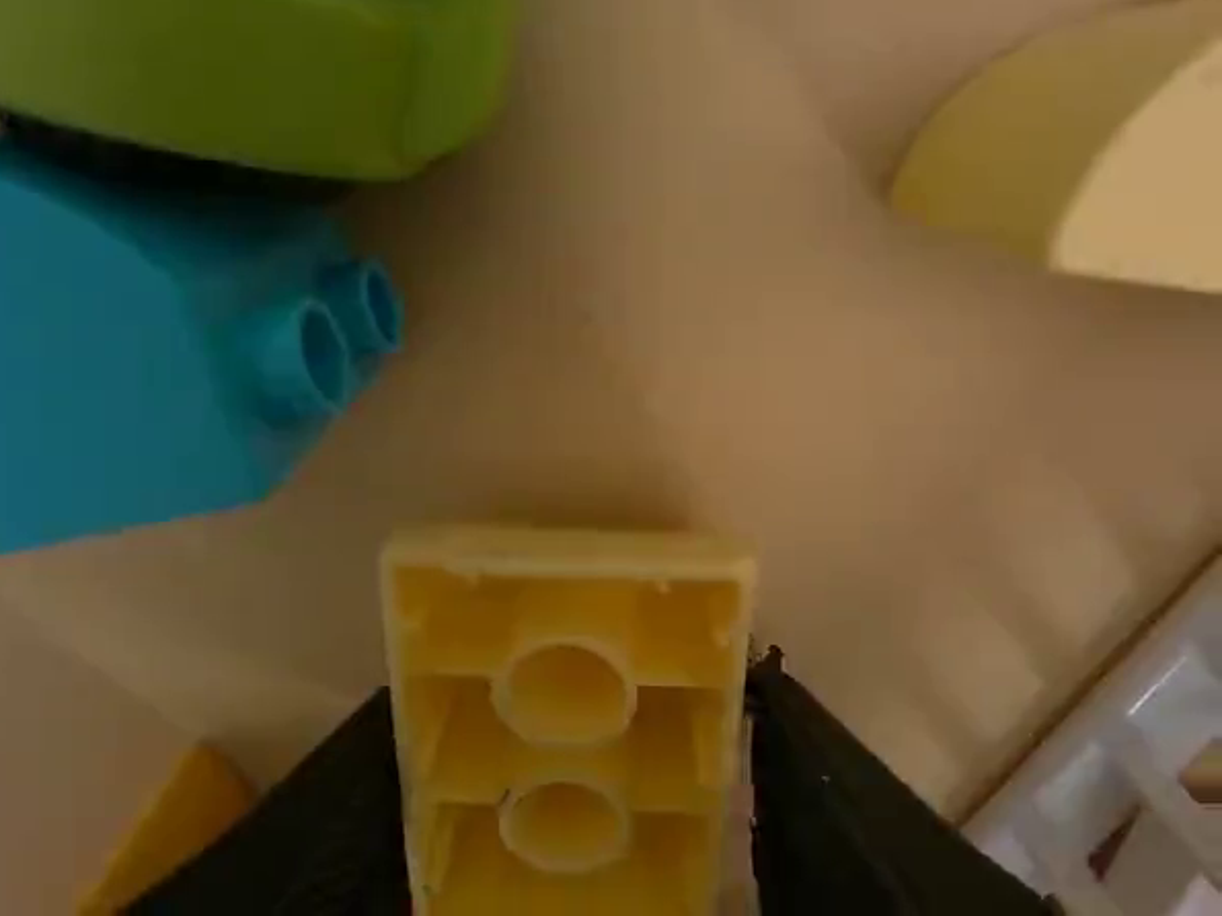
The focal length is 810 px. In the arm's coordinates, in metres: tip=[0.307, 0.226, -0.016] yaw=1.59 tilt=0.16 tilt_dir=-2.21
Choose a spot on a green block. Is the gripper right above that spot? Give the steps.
Green block: at (216, 33)
Spot straight below the gripper: (586, 722)
Offset right in the image ≈ -0.020 m
Offset up in the image ≈ 0.072 m
Image right, in the arm's axes = (cos(yaw), sin(yaw)) = (cos(1.59), sin(1.59)) = (-0.019, 1.000)
Image up, in the arm's axes = (-sin(yaw), cos(yaw)) = (-1.000, -0.019)
Move = offset right × image right + offset up × image up = -0.020 × (-0.019, 1.000) + 0.072 × (-1.000, -0.019) = (-0.072, -0.021) m
Goal = tip + move = (0.307, 0.226) + (-0.072, -0.021) = (0.235, 0.205) m
Length of the move = √((-0.072)² + (-0.021)²) = 0.075 m
Lined up (within 0.02 m)? 0.075 ≥ 0.02, so no
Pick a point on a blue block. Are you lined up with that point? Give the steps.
Blue block: at (93, 352)
Spot straight below the gripper: (586, 722)
Offset right in the image ≈ -0.030 m
Offset up in the image ≈ 0.053 m
Image right, in the arm's axes = (cos(yaw), sin(yaw)) = (cos(1.59), sin(1.59)) = (-0.019, 1.000)
Image up, in the arm's axes = (-sin(yaw), cos(yaw)) = (-1.000, -0.019)
Move = offset right × image right + offset up × image up = -0.030 × (-0.019, 1.000) + 0.053 × (-1.000, -0.019) = (-0.052, -0.031) m
Goal = tip + move = (0.307, 0.226) + (-0.052, -0.031) = (0.255, 0.195) m
Length of the move = √((-0.052)² + (-0.031)²) = 0.061 m
Lined up (within 0.02 m)? 0.061 ≥ 0.02, so no
